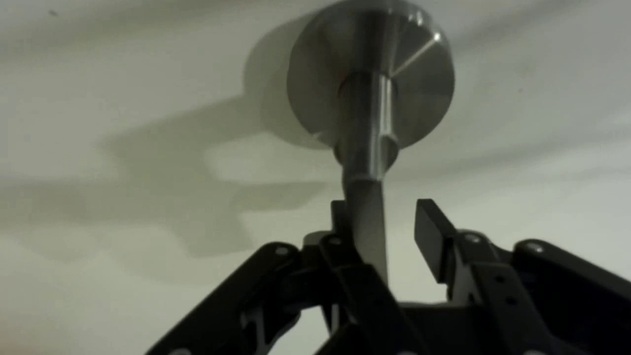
[request] Which has the larger distance to the camera, the spot at pixel (587, 273) or the spot at pixel (449, 253)?
[reply] the spot at pixel (449, 253)
[request] Work out which of the spot at pixel (531, 328) and the spot at pixel (442, 218) is closer to the camera.
[reply] the spot at pixel (531, 328)
[request] The spot at pixel (490, 245) is it farther from camera than the spot at pixel (230, 306)?
[reply] yes
[request] Distance from the spot at pixel (490, 245) to the spot at pixel (449, 253)? (in cm)
[reply] about 1.4 centimetres
[request] What distance separates the spot at pixel (238, 305) from the camera? (in cm)
[reply] about 9.3 centimetres
[request] what is distance between the spot at pixel (531, 328) and the spot at pixel (587, 273)
(in cm)
[reply] about 4.3 centimetres
